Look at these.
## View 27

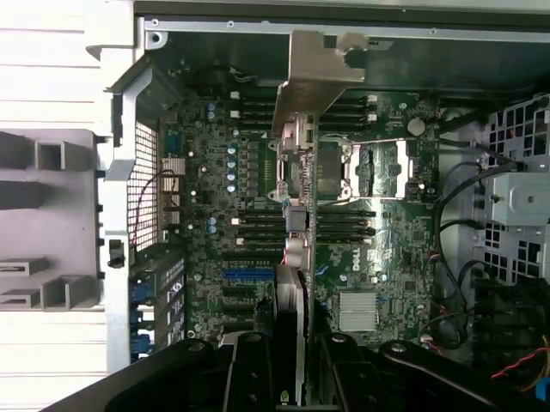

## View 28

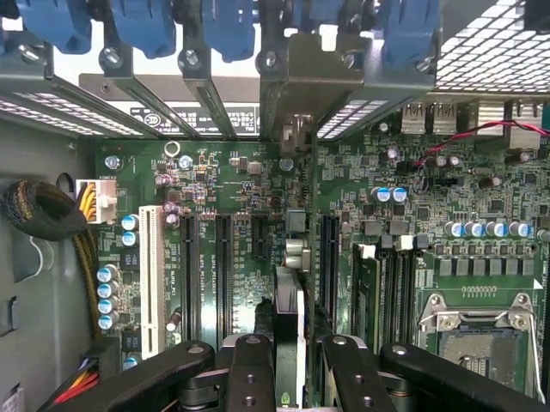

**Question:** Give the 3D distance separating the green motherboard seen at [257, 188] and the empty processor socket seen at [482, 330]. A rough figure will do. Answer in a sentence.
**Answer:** A straight line from the green motherboard seen at [257, 188] to the empty processor socket seen at [482, 330] would be 16 cm long.

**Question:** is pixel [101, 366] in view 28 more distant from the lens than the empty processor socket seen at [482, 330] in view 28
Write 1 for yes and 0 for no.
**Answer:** 0

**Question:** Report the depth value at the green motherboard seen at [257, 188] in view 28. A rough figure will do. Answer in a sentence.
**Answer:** The green motherboard seen at [257, 188] in view 28 is at a depth of 20 cm.

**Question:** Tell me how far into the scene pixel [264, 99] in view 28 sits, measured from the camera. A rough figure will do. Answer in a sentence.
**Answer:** The depth of pixel [264, 99] in view 28 is 11 cm.

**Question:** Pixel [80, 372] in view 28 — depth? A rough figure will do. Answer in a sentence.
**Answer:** Pixel [80, 372] in view 28 sits 17 cm from the camera.

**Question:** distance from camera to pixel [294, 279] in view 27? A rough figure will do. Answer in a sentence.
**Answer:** The distance between the lens and pixel [294, 279] in view 27 is 14 cm.

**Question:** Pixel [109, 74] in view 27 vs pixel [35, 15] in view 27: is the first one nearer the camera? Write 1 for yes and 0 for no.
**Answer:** 1

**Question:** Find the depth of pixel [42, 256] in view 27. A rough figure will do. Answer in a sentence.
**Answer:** The z-distance from the camera to pixel [42, 256] in view 27 is 39 cm.

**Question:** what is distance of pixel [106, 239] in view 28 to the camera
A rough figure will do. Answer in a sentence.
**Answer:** The range from the camera to pixel [106, 239] in view 28 is 20 cm.

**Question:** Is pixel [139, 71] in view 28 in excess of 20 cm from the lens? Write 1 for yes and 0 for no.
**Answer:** 0

